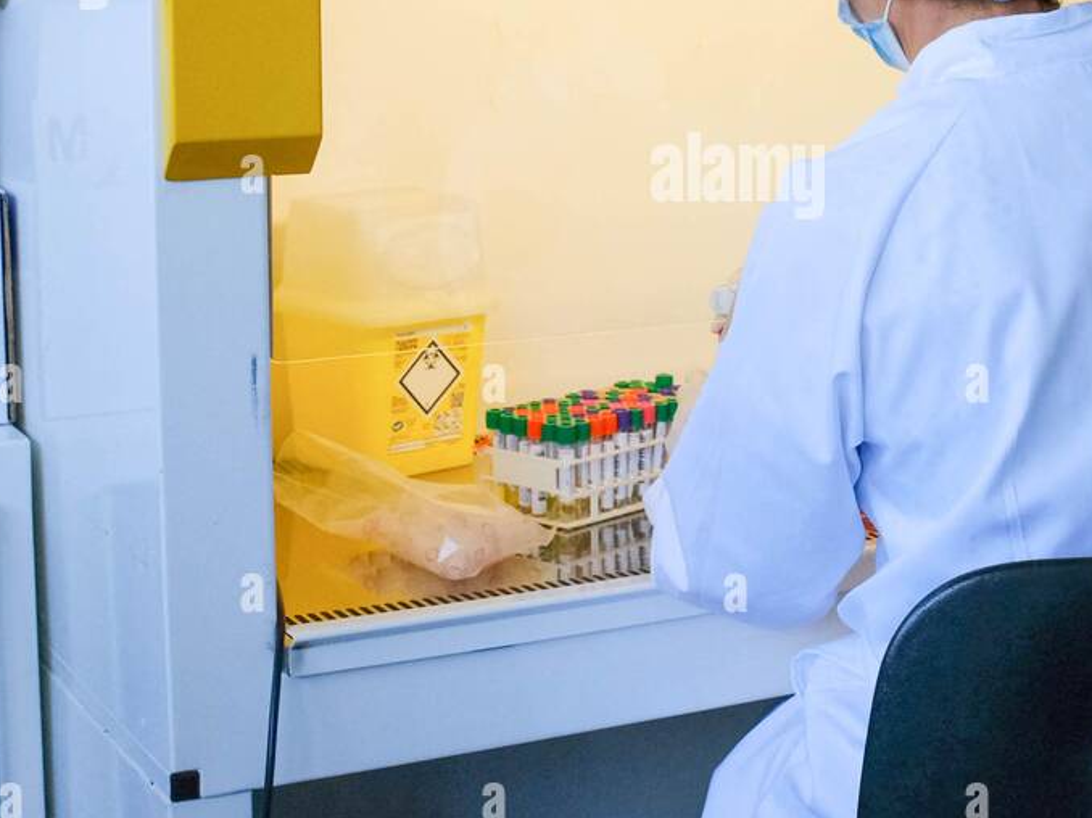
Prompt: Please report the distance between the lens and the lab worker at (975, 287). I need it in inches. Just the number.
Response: 115.0

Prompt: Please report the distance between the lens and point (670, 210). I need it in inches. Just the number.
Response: 162.9

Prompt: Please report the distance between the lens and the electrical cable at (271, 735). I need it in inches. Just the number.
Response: 123.3

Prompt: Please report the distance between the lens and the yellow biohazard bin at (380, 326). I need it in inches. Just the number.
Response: 146.4

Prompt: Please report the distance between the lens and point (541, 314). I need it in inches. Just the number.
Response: 158.0

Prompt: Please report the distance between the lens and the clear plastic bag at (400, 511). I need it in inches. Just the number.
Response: 136.4

